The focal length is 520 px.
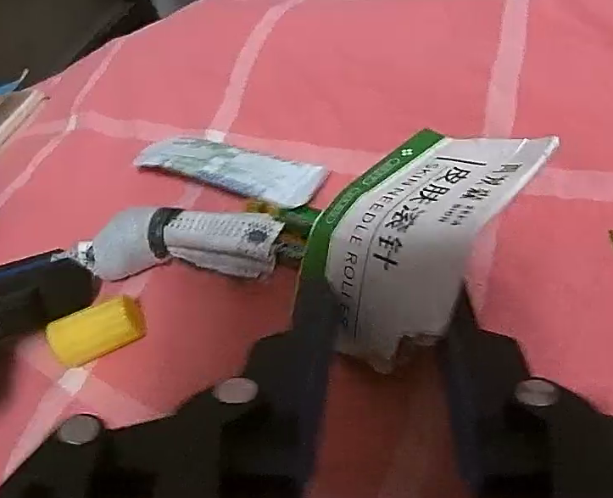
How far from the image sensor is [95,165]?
0.21 meters

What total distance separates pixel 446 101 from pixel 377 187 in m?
0.06

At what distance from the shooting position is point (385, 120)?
0.17m

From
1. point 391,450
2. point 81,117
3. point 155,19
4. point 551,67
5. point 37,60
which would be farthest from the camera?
point 155,19

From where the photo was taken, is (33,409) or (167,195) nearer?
(33,409)

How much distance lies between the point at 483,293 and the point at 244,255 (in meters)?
0.07

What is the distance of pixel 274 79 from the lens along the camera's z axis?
0.646 ft

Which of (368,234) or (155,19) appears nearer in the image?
(368,234)

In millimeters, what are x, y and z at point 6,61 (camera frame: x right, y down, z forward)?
(-719, -395, 1017)

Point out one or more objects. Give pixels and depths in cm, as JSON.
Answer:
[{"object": "flat silver sachet", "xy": [231, 173], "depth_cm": 17.5}, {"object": "yellow cap", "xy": [97, 330], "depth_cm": 14.7}, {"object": "crumpled grey-white wrapper", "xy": [180, 241], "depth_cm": 15.7}]

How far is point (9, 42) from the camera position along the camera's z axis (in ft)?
3.31

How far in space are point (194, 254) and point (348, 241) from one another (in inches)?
2.31

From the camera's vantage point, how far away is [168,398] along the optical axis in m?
0.14

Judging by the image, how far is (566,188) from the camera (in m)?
0.13

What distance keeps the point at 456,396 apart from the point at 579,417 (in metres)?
0.02

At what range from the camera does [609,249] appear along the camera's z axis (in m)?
0.12

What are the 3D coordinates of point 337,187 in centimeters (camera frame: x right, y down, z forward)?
(0.9, -1.9, 16.2)

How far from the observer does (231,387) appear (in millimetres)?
85
